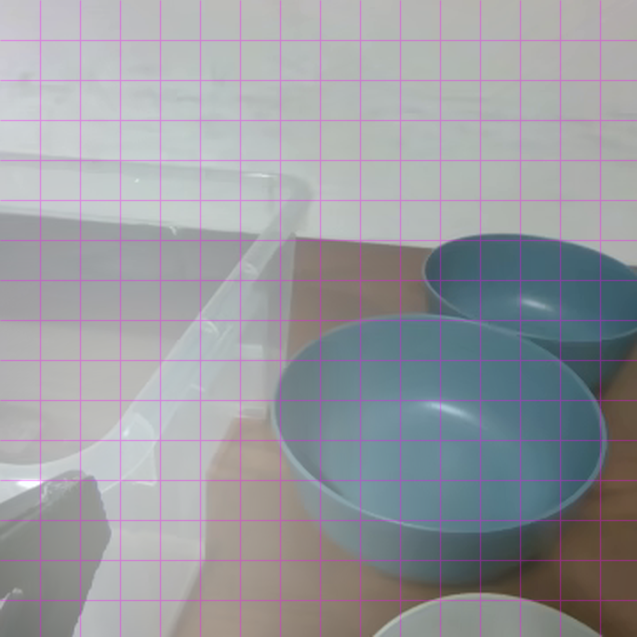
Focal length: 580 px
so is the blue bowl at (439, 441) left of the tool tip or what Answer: No
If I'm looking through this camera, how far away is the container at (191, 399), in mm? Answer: 202 millimetres
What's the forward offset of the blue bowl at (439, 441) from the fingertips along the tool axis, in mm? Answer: 221 millimetres
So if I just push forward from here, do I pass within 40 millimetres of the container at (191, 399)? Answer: No
